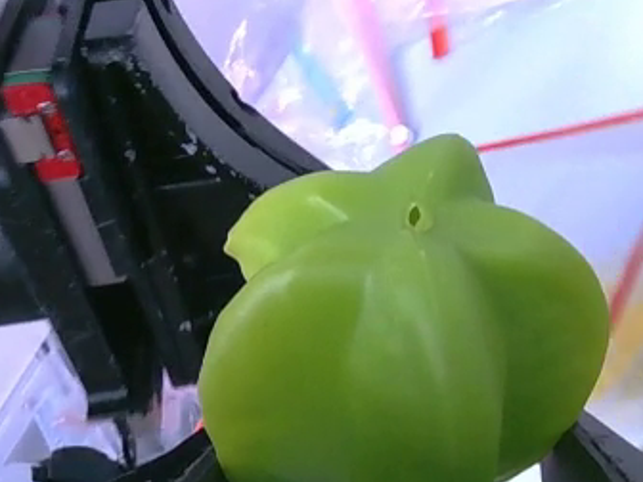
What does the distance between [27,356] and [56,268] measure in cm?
74.1

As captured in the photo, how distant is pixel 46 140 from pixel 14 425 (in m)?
0.78

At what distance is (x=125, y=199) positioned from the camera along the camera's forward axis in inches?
6.58

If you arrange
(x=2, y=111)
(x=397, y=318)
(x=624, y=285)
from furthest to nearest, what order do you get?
(x=624, y=285), (x=2, y=111), (x=397, y=318)

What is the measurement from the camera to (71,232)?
16.4 centimetres

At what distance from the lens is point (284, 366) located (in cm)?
11.1

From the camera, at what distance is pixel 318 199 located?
0.403 feet

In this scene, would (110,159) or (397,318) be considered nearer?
(397,318)

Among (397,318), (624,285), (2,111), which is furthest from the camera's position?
(624,285)

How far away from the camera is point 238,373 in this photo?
0.11m

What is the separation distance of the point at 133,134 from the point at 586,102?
0.42m

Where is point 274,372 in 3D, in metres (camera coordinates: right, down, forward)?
(-0.006, 0.020, 0.111)

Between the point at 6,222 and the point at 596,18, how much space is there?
0.48 m

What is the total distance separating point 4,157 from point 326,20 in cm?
58.1

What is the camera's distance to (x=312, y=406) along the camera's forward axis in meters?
0.11

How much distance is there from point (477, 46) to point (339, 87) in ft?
0.43

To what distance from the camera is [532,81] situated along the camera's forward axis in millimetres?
544

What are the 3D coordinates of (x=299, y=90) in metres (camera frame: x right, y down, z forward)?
(-0.016, -0.134, 0.696)

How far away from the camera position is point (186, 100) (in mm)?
169

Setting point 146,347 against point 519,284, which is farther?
point 146,347

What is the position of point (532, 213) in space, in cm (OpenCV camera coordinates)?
(14.9, -1.8, 50.9)

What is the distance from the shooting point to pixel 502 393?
0.11 meters

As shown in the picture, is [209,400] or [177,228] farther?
[177,228]
